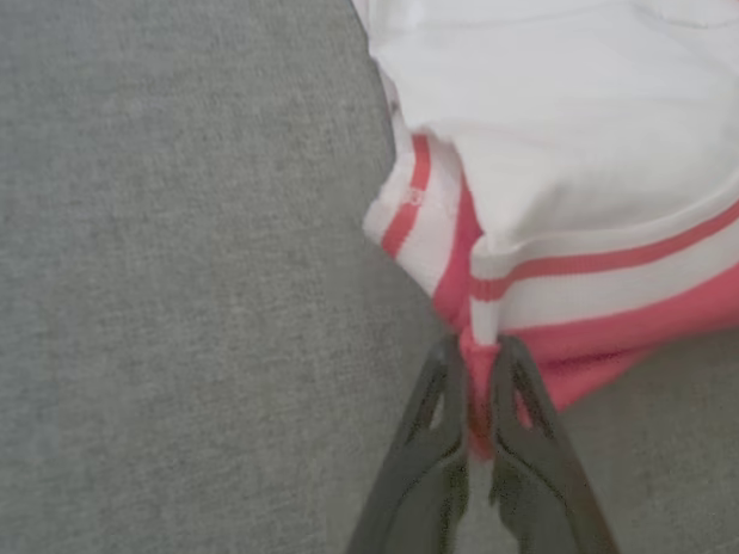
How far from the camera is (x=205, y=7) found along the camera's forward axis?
0.17 metres

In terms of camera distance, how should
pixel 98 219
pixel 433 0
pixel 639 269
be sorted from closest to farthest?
1. pixel 639 269
2. pixel 98 219
3. pixel 433 0

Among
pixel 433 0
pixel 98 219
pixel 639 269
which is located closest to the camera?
pixel 639 269

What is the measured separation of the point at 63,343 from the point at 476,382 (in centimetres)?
8.6

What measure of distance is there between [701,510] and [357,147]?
12.8 cm

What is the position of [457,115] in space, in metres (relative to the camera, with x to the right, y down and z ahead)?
(0.021, -0.038, 0.139)

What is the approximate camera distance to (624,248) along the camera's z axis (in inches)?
4.43

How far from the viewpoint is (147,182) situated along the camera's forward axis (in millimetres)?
143

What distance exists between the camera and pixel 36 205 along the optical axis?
0.455 feet

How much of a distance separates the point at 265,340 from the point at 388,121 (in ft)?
0.21

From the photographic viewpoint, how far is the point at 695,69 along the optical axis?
0.492 ft

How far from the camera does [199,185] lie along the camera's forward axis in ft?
0.47

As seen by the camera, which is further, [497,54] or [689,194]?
[497,54]

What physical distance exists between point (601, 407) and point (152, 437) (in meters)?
0.10

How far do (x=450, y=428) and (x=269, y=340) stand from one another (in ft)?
0.20

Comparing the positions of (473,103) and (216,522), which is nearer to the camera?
(216,522)

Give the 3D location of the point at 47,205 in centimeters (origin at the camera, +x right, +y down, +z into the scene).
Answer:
(-6.8, -1.5, 13.9)

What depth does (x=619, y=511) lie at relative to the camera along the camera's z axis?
13.1 centimetres

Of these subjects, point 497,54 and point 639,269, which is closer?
point 639,269

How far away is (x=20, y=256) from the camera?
0.13 metres

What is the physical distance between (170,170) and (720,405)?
15.1 cm

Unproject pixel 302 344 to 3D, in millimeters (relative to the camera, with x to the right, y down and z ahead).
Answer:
(-14, 15, 134)

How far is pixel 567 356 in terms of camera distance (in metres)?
0.11
